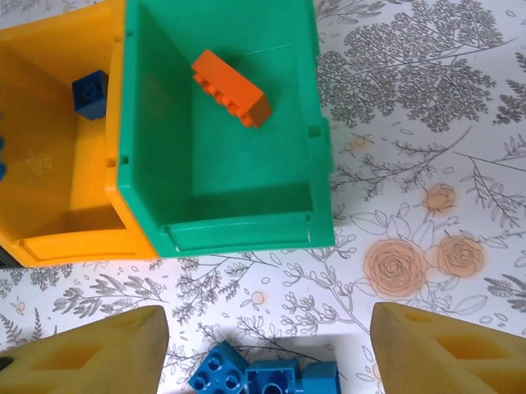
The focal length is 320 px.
### How should I move, left or right, to get my gripper in line with the small blue brick at (x=90, y=89)?
My answer: left.

### fingertips to the small blue brick at (x=90, y=89), forward component along the approach axis only (cm)?
Around 22.8 centimeters forward.

### sideways move needed to align with the orange-red lego at (x=233, y=90) (cm)?
Close to 2.3 centimeters to the left.

### Report the distance the orange-red lego at (x=233, y=90) lies ahead of the fingertips along the gripper's heading. [cm]
17.3 centimeters along the approach axis.

